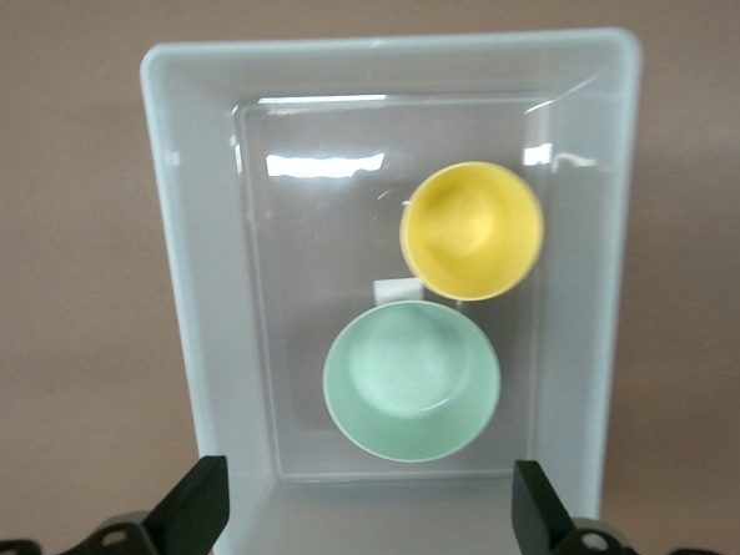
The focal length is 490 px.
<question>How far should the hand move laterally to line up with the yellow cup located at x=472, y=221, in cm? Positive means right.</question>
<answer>+6.0</answer>
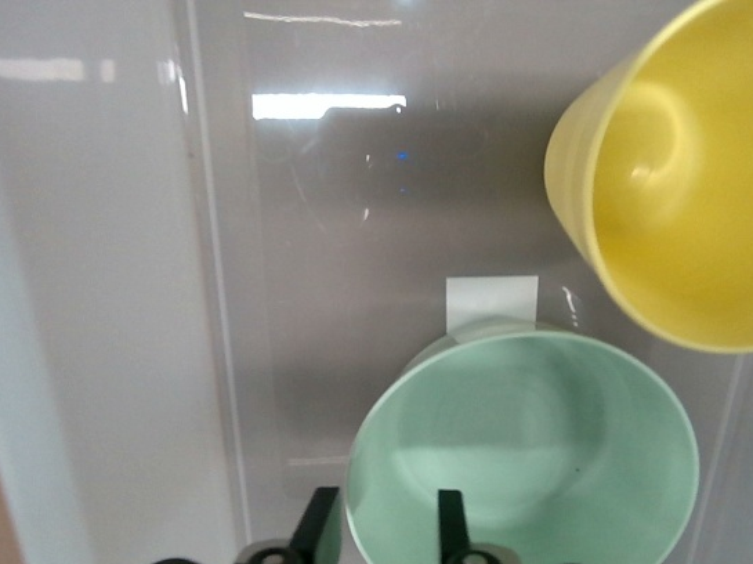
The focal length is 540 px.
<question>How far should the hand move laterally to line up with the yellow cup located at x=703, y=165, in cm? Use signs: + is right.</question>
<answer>+10.8</answer>
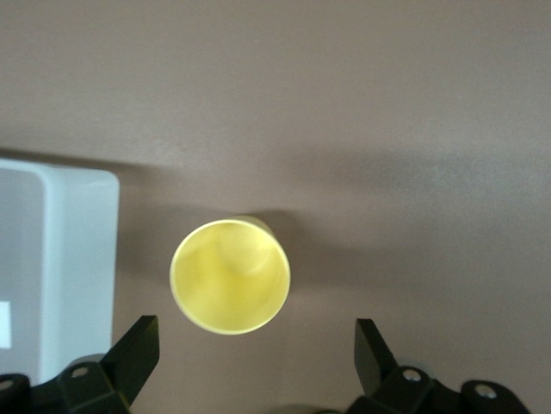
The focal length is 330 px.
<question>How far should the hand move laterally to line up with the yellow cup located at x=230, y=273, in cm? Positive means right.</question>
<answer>-3.2</answer>
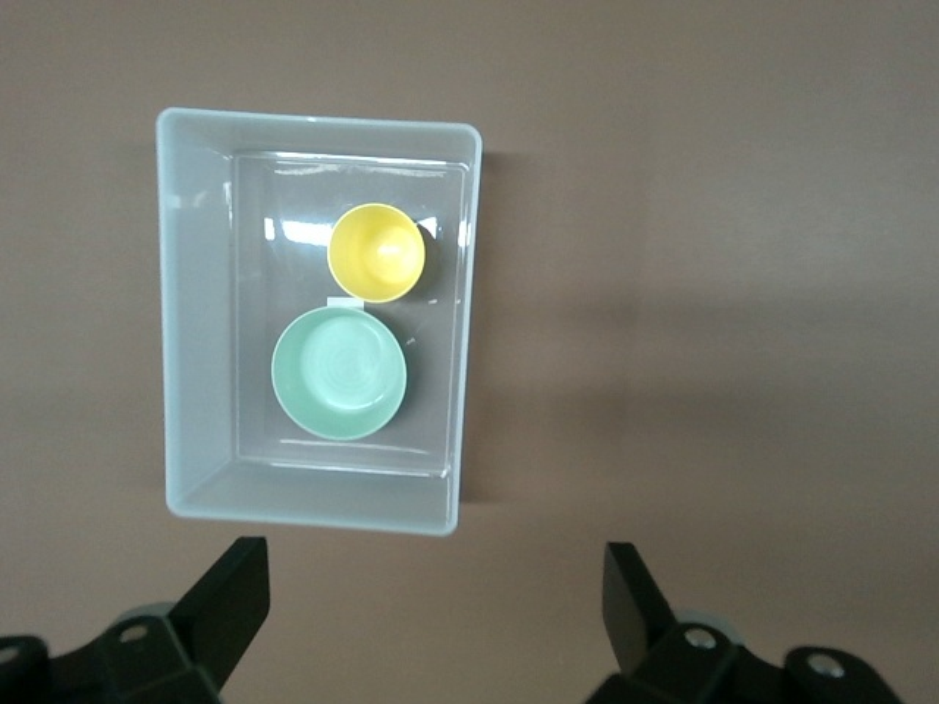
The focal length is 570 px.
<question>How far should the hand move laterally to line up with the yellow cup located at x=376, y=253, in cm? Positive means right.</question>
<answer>-8.1</answer>
